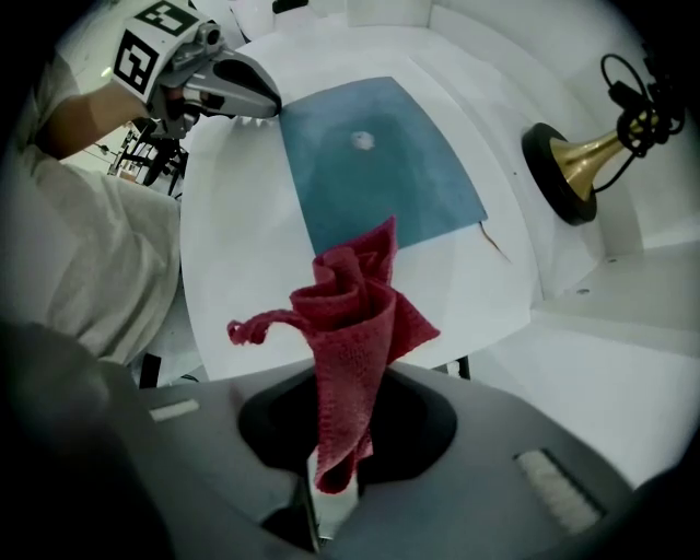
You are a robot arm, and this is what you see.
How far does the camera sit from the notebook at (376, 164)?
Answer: approx. 123mm
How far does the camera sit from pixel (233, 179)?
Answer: approx. 140mm
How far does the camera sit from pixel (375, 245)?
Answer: approx. 124mm
